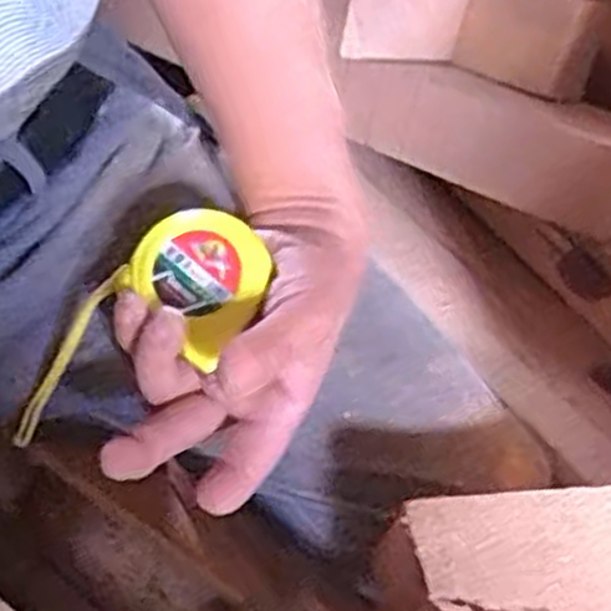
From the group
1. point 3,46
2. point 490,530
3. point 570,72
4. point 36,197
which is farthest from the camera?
point 570,72

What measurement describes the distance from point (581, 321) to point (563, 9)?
0.23 metres

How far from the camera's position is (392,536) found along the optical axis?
0.43m

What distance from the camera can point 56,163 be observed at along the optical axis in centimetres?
48.4

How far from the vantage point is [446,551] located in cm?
41.5

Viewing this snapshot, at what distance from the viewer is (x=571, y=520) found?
1.445 feet

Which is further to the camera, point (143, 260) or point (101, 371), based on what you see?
point (101, 371)

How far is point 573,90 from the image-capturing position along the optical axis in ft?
2.25

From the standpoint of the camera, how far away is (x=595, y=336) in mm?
712

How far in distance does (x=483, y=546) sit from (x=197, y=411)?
0.480 feet

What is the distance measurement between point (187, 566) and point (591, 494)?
327 millimetres

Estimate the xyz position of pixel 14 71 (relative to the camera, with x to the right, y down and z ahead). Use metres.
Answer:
(-0.106, -0.085, 0.337)

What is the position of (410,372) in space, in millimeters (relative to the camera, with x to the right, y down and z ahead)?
(56, 36, 500)

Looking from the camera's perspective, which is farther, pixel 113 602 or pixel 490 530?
pixel 113 602

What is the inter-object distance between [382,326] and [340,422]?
0.06m

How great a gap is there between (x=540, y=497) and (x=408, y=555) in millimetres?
73

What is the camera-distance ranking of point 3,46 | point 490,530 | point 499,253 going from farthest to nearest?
1. point 499,253
2. point 490,530
3. point 3,46

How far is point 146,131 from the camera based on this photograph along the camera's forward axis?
52.1cm

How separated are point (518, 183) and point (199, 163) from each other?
22.8cm

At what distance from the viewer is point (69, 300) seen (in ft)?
1.62

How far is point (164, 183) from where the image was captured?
516mm

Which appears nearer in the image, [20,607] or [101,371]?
[101,371]

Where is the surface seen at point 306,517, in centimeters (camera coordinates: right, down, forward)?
(0.1, 11.4, 49.7)
